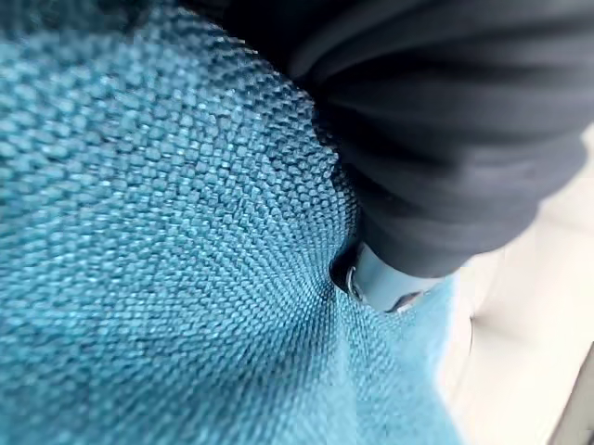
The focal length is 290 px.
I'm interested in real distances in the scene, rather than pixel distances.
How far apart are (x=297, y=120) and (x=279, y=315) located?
0.05m

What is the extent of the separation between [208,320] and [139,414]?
0.02 m

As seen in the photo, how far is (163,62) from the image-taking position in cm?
5.5

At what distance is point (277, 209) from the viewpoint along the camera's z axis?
0.07 m

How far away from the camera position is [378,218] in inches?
2.89

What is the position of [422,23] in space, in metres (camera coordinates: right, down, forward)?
(0.018, -0.033, 0.044)

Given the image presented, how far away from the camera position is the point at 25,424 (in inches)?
1.82

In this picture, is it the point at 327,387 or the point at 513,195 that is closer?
the point at 513,195

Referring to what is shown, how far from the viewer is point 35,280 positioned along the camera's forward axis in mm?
52

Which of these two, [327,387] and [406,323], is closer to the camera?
[327,387]

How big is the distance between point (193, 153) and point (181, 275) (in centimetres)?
2.8

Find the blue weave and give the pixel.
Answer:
[139, 231]

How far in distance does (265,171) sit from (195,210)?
1.8 cm

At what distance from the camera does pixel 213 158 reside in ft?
0.21

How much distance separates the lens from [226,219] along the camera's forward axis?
0.220ft

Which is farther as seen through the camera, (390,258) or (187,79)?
(390,258)

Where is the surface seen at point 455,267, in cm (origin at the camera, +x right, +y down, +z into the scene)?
(4.1, 0.8, 7.9)

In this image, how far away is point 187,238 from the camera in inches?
2.56
